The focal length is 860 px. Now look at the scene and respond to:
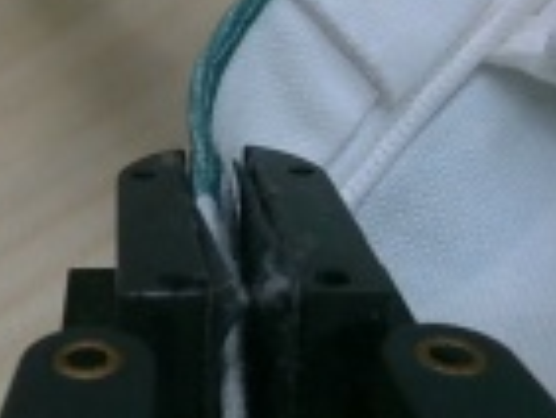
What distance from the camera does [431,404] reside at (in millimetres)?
68

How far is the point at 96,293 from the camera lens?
0.09 meters

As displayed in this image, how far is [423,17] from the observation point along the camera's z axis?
0.15 metres

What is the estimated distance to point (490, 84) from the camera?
0.518 feet

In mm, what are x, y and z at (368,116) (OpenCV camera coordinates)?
(14, -15, 142)

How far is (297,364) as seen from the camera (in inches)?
3.07

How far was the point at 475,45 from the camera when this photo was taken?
159mm

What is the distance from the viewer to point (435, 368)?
0.238ft

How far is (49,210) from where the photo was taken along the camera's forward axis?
0.14m

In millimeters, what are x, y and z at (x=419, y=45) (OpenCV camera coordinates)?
(24, -28, 150)

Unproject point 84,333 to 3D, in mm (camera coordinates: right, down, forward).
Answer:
(-17, 11, 74)

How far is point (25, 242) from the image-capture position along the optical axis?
136 millimetres
